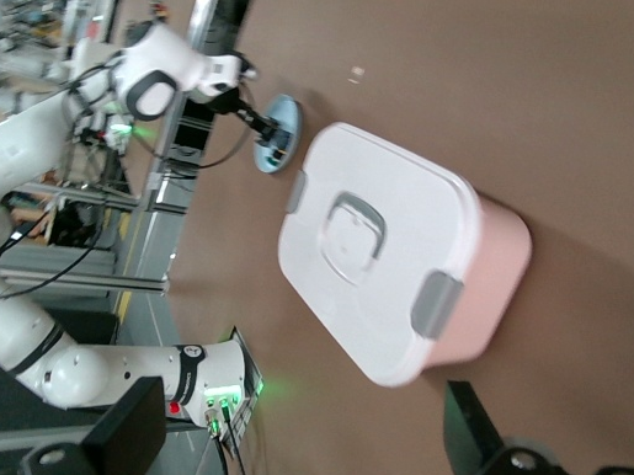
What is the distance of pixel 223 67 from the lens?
2.932ft

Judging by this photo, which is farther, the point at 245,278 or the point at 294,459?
the point at 245,278

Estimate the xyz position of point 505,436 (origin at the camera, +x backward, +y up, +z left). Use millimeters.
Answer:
(-534, -224, -213)

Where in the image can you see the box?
(381, 271)

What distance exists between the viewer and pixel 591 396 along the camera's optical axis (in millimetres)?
464

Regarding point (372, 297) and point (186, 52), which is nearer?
point (372, 297)

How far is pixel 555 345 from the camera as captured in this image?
0.502 meters

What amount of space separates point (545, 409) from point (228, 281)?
882 millimetres

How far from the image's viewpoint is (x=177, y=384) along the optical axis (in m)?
1.007

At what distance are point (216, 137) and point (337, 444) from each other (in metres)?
1.023

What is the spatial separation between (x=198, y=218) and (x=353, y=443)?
942 mm

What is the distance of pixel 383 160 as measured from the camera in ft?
1.806

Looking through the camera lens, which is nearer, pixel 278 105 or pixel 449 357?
pixel 449 357

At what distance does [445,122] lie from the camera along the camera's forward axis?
685mm

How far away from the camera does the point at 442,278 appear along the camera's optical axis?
0.455m

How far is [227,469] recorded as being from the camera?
1.084 meters

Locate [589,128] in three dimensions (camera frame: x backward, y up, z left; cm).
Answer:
(-50.1, 11.9, -29.9)

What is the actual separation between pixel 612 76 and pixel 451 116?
0.226 meters
